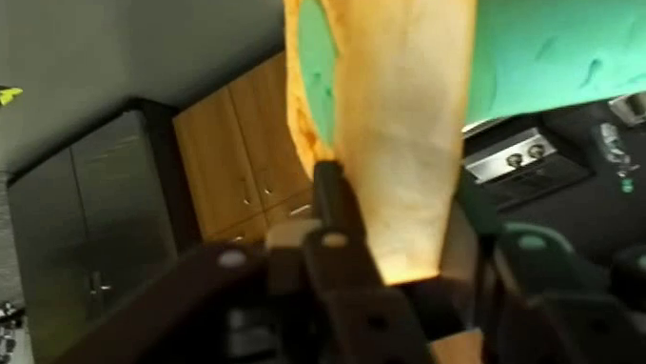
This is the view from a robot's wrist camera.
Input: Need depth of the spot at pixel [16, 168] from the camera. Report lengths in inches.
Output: ~132.4 inches.
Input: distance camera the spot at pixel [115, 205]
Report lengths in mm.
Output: ~3258 millimeters.
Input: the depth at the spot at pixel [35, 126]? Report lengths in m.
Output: ~2.996 meters.
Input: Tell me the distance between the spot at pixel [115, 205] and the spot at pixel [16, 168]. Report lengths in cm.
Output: ~57.5 centimeters.
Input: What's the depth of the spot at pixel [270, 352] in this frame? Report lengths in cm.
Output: ~12.2 centimeters.
